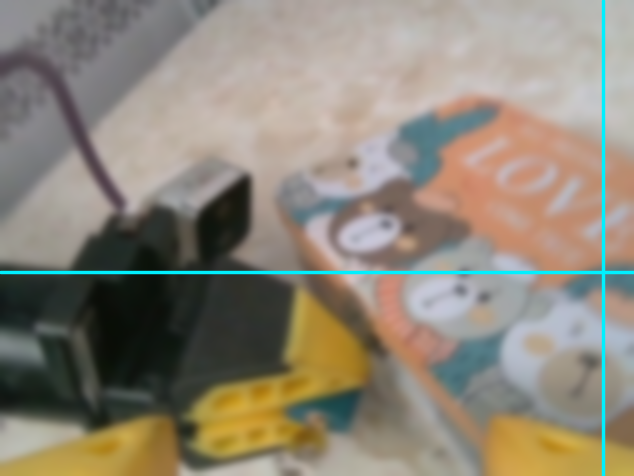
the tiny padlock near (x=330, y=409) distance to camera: 20.6 cm
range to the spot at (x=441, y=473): 25.5 cm
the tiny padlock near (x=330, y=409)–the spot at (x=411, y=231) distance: 8.2 cm
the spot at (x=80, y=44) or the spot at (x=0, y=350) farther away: The spot at (x=80, y=44)
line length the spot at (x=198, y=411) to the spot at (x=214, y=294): 4.0 cm
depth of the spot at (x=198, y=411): 19.0 cm
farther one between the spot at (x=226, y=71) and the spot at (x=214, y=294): The spot at (x=226, y=71)
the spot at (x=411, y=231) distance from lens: 24.2 cm
